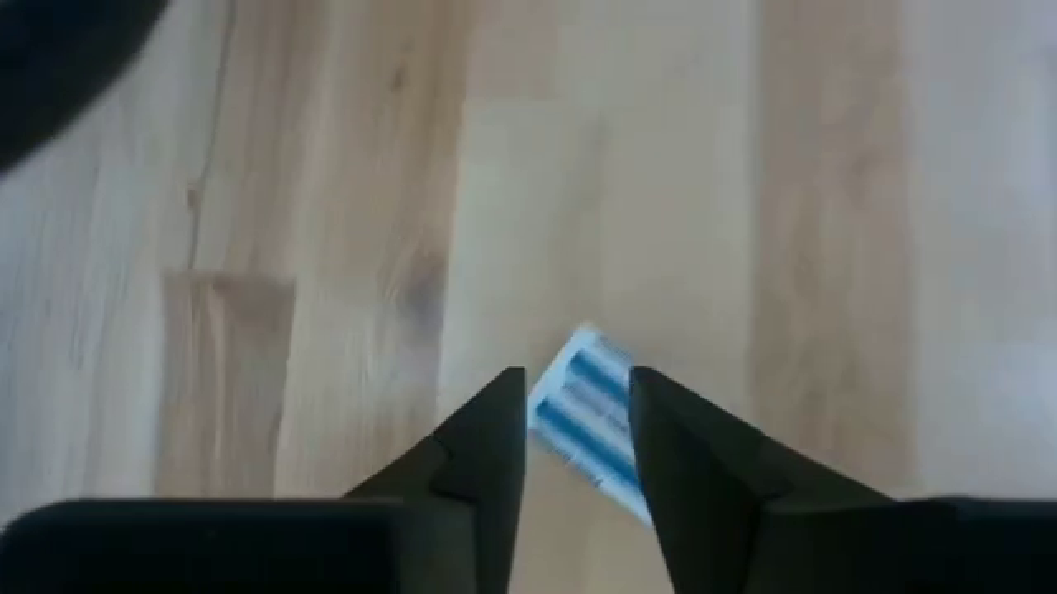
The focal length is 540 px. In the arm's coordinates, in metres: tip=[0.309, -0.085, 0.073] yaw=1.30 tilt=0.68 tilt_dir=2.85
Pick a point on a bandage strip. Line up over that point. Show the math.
Bandage strip: at (582, 418)
Going straight down, the gripper lands at: (567, 417)
Gap right in the image ~ 0.004 m
Gap up in the image ~ 0.000 m
Image right, in the arm's axes = (cos(yaw), sin(yaw)) = (cos(1.30), sin(1.30)) = (0.267, 0.964)
Image up, in the arm's axes = (-sin(yaw), cos(yaw)) = (-0.964, 0.267)
Move = gap right * image right + gap up * image up = 0.004 * (0.267, 0.964) + 0.000 * (-0.964, 0.267) = (0.001, 0.004) m
Goal = tip + move = (0.309, -0.085) + (0.001, 0.004) = (0.310, -0.081) m
Distance to move = sqrt(0.001**2 + 0.004**2) = 0.004 m
Already lined up (within 0.02 m)? 0.004 < 0.02, so yes
